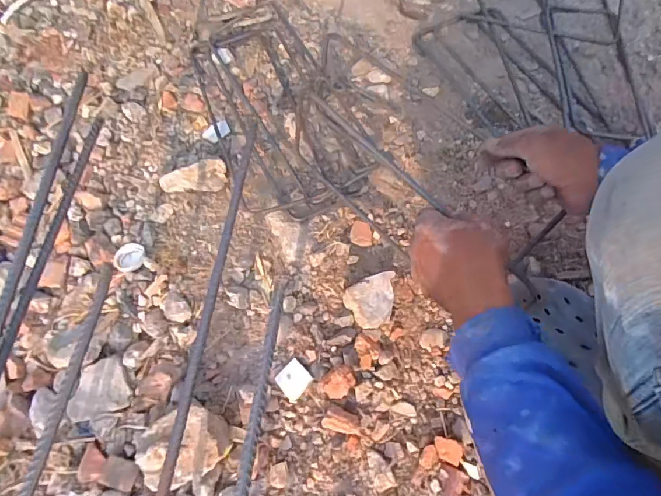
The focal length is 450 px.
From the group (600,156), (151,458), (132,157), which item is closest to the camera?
(600,156)

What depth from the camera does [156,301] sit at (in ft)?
1.900

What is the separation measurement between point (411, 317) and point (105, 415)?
383 mm

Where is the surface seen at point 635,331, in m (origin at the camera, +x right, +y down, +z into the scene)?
(0.153, 0.042, 0.224)

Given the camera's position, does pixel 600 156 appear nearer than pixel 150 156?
Yes

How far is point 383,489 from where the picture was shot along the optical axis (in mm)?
494

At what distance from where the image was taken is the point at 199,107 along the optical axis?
27.44 inches

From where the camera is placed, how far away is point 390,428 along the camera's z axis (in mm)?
522

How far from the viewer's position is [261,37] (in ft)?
2.490

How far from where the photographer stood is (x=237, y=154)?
0.670 meters

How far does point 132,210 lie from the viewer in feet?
2.068

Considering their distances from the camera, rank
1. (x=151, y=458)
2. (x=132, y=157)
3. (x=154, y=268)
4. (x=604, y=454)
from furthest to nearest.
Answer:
1. (x=132, y=157)
2. (x=154, y=268)
3. (x=151, y=458)
4. (x=604, y=454)

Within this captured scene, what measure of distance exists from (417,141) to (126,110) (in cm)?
45.0

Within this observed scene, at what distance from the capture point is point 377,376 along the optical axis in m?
0.534

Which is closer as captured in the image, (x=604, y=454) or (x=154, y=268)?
(x=604, y=454)

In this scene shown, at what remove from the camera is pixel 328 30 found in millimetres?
774

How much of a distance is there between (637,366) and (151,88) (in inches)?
28.17

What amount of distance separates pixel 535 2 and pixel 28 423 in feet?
3.226

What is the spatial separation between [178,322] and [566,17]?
77.1 centimetres

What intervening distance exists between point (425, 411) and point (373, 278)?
167mm

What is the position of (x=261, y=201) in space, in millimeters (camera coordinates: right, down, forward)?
(-99, -66, 634)

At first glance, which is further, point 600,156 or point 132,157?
point 132,157

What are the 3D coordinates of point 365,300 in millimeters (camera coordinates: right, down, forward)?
(43, 64, 549)
